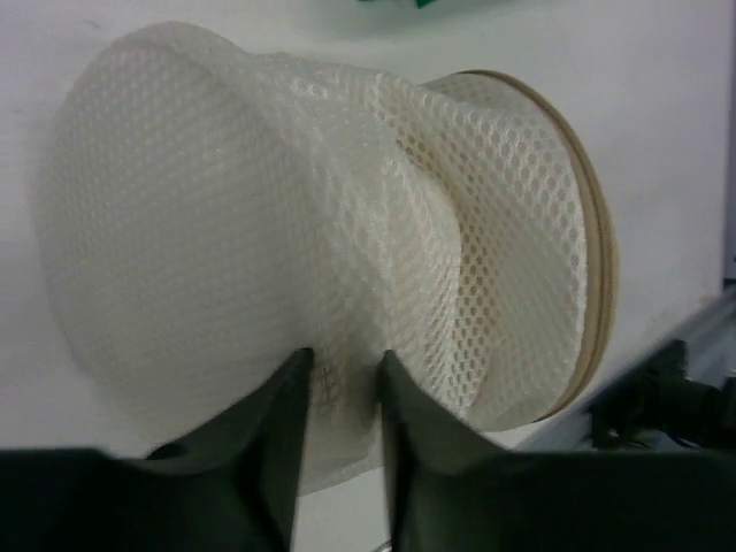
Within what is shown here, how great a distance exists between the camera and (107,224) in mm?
163

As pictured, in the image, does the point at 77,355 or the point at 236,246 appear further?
the point at 77,355

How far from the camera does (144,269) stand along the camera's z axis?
16.1cm

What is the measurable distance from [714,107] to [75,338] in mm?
665

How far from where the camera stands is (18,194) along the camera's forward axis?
17.7 cm

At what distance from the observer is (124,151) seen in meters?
0.151

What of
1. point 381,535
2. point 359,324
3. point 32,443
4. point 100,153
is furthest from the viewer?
point 381,535

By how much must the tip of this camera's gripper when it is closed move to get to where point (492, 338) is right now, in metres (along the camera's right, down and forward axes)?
(0.053, -0.002, 0.022)

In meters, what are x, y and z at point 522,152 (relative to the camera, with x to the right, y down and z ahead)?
(0.051, -0.044, 0.154)

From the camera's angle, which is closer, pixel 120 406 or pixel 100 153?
pixel 100 153

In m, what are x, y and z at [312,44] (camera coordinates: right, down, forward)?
(-0.034, -0.125, 0.237)

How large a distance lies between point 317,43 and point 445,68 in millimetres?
93

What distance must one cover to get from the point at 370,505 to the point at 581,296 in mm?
218

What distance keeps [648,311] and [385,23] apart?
42.0 centimetres

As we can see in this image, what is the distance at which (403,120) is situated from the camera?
16.6 cm

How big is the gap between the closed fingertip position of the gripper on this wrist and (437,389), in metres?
0.035

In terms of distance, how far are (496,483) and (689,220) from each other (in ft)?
2.017

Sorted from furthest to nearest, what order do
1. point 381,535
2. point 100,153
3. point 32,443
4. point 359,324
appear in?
point 381,535, point 32,443, point 100,153, point 359,324

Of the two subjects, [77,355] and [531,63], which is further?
[531,63]

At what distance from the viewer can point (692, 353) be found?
1.898 ft

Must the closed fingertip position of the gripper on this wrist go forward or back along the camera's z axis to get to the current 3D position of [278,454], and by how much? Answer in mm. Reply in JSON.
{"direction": "back", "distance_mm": 63}

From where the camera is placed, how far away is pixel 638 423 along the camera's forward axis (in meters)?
0.487

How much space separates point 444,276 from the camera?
152 millimetres

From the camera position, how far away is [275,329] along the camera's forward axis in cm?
14.6

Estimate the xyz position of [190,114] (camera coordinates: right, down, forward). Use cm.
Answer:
(-5.8, -5.2, 14.0)

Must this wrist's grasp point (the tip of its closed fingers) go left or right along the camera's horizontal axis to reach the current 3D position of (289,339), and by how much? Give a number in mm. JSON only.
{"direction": "left", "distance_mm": 20}
